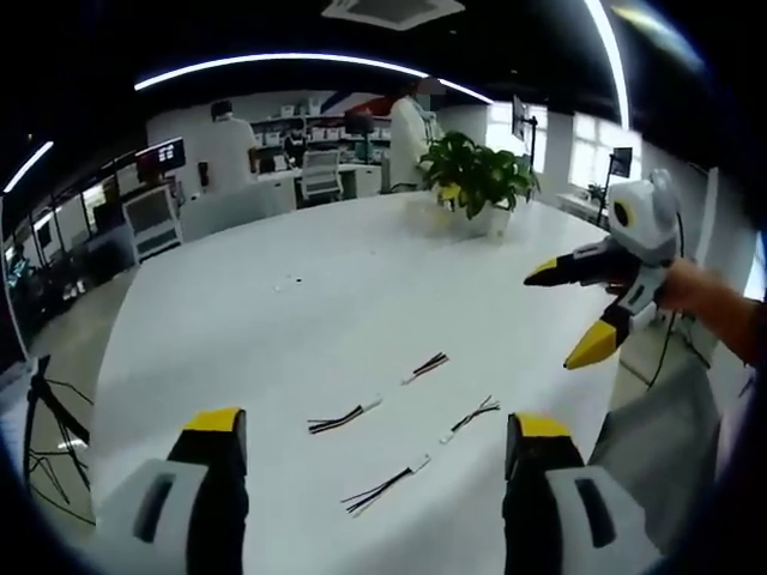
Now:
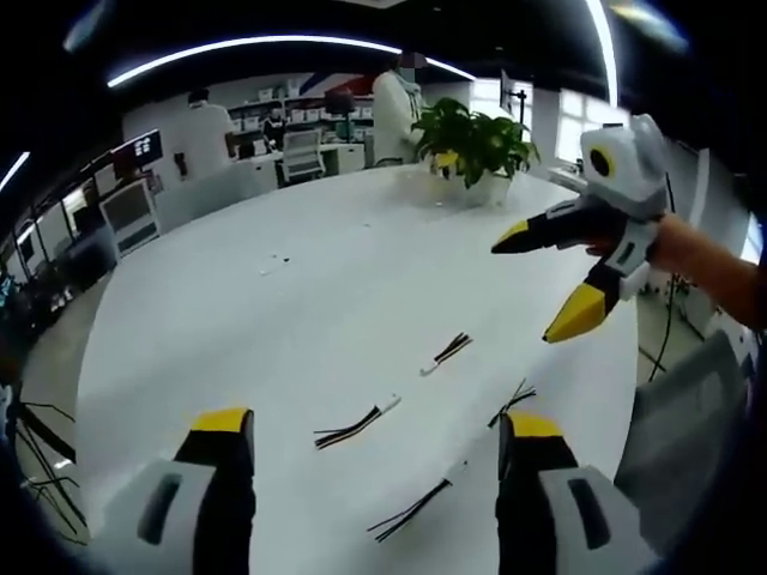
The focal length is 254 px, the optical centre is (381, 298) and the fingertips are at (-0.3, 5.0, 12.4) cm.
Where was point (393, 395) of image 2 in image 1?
[377, 395]
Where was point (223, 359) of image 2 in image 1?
[234, 360]
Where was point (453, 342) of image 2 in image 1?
[432, 359]
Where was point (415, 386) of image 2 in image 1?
[395, 392]
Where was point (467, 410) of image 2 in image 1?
[437, 415]
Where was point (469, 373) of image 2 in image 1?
[443, 385]
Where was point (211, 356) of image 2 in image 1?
[223, 356]
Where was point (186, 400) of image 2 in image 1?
[195, 392]
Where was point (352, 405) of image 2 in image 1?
[342, 402]
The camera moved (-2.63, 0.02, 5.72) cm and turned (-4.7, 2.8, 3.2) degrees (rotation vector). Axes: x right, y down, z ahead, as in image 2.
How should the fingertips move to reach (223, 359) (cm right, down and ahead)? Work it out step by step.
Match in image 1: (234, 360)
Lens distortion: too large to triangulate
Depth by eye ≈ 25.9 cm
Right of the camera ≈ -19.2 cm
Down from the camera ≈ 7.5 cm
From the fingertips = (right, down, depth) - fingertips = (-19.2, 7.5, 25.9) - (-0.3, 5.0, 12.4) = (-18.9, 2.5, 13.5) cm
Is that point where the fingertips would close? no
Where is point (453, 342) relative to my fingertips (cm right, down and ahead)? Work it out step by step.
Match in image 1: (432, 359)
Lens distortion: small
Corrected for the turn = (432, 359) rotated by (4.7, -2.8, -3.2) degrees = (421, 334)
Disparity in x = 421 - 453 = -32 px
Pixels from centre = 421 - 381 = 40 px
Depth = (focal length * move right - pixels from centre * move ahead) / disparity = (254 * (-2.63) - 40 * 5.72) / (-32) = (-668.02 - 228.8) / (-32) = -896.82 / (-32) = 28.0 cm
Right of the camera ≈ 8.3 cm
Down from the camera ≈ 5.0 cm
From the fingertips = (right, down, depth) - fingertips = (8.3, 5.0, 28.0) - (-0.3, 5.0, 12.4) = (8.6, 0.0, 15.6) cm
Is that point where the fingertips would close? no
